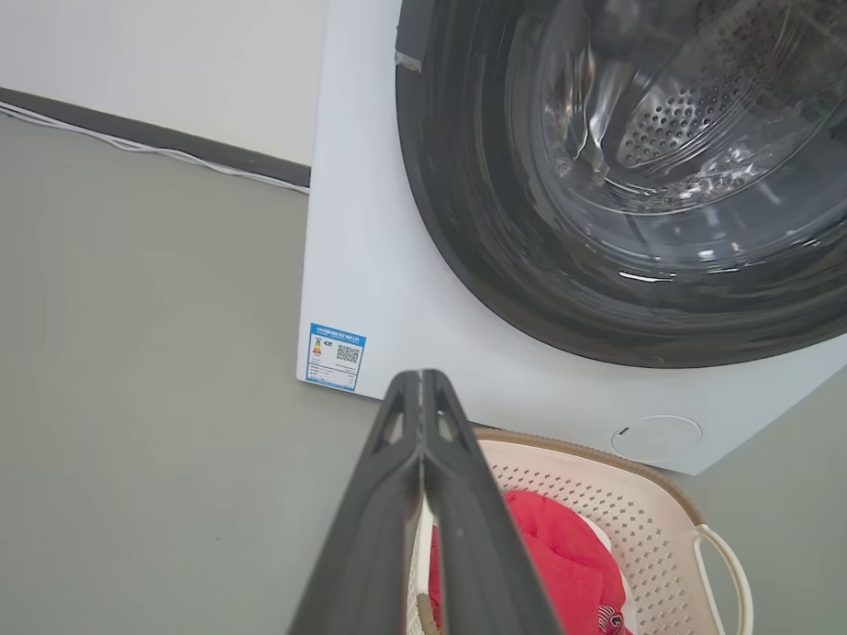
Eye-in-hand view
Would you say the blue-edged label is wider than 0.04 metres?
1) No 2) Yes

2

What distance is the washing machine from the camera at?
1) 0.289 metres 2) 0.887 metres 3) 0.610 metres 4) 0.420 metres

4

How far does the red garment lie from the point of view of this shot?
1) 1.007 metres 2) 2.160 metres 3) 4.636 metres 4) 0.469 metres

4

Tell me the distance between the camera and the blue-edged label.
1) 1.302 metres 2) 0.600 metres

2

